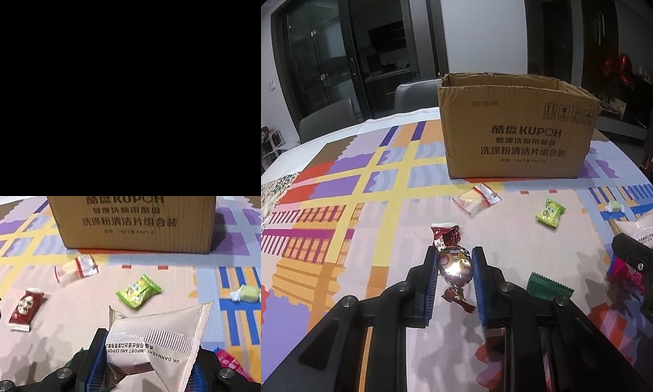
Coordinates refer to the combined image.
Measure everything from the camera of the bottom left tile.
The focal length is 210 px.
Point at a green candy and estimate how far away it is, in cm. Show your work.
Position in the image: (138, 293)
Endpoints: (123, 303), (153, 281)
Size in pixels = √((153 - 123)² + (303 - 281)²) = 37 px
Real size ≈ 4.3 cm
Depth = focal length · real size / size in pixels = 210 · 4.3 / 37 = 24.4 cm
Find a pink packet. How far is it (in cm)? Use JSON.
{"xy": [229, 361], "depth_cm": 15.8}
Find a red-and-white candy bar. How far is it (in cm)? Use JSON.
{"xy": [27, 305], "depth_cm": 23.3}
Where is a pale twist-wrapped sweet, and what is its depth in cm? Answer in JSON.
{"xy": [248, 295], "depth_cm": 22.5}
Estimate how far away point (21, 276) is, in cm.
30.3
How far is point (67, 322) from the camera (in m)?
0.234
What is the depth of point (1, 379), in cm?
17.9
